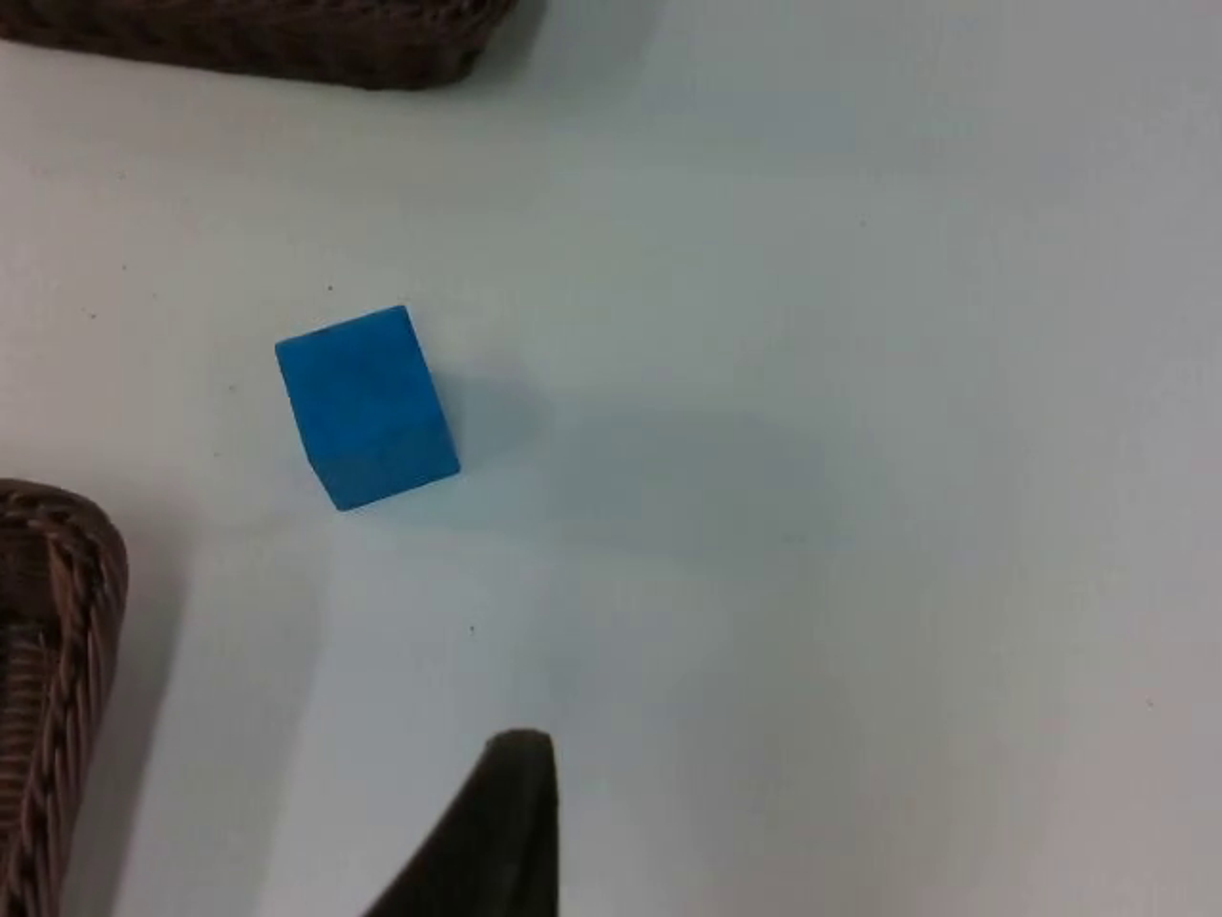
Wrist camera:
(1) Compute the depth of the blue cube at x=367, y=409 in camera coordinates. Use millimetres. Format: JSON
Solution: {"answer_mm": 403}
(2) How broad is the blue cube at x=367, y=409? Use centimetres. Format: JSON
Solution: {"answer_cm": 4.7}
